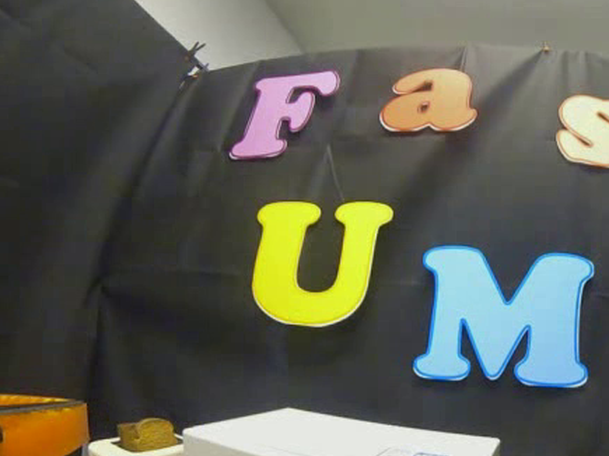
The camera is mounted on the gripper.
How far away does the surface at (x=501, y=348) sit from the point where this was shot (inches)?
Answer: Approximately 28.9 in
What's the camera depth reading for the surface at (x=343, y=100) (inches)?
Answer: Approximately 45.5 in
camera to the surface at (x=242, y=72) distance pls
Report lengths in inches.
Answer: Approximately 54.8 in
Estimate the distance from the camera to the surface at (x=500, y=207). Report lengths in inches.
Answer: Approximately 33.3 in
